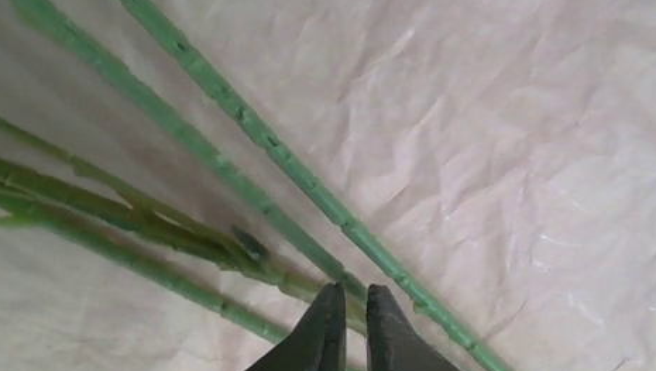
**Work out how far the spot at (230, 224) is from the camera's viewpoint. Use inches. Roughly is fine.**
6 inches

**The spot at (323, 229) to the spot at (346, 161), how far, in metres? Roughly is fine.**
0.02 metres

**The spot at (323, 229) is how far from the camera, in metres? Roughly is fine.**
0.16 metres

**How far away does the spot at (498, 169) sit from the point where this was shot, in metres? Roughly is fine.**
0.16 metres

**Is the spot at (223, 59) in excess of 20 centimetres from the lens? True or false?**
False

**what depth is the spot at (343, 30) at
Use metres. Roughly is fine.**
0.15 metres

